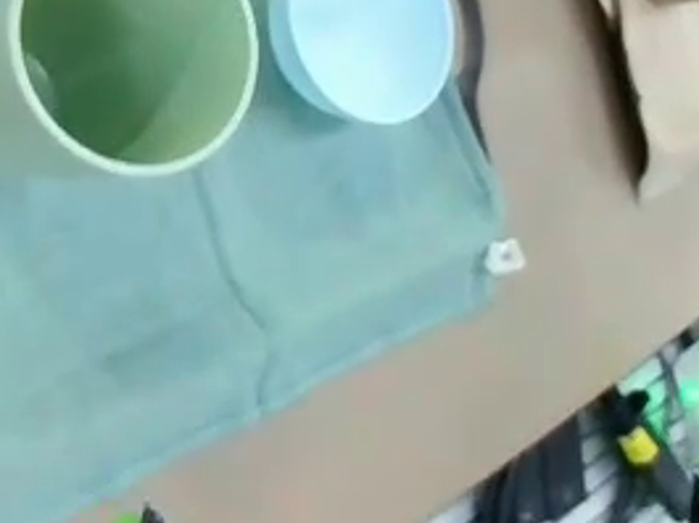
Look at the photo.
How far back from the lens is point column 647, row 133? (in cm) Just the number.
Answer: 69.7
depth from camera for point column 304, row 88
(in cm) Just the number.
Answer: 47.0
Along the optical axis, what's the offset from point column 484, row 421 to point column 523, row 492? (in cm) Just the number.
Answer: 21.7
